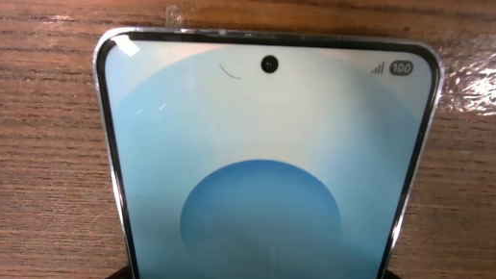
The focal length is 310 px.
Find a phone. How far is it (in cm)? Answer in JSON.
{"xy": [268, 124], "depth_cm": 6.5}
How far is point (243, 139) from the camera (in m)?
0.067
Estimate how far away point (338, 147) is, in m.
0.068
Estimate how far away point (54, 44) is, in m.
0.067
